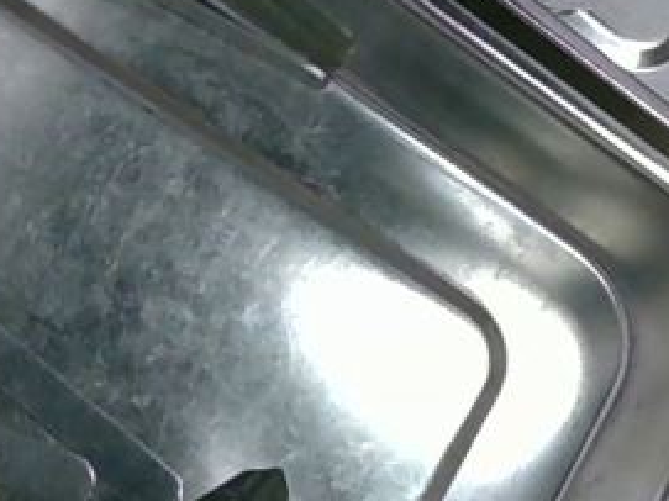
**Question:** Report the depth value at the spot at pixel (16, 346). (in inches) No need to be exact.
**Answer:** 8 inches

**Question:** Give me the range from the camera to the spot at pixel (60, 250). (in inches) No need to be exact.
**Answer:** 9 inches

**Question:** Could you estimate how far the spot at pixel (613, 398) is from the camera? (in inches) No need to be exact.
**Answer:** 9 inches

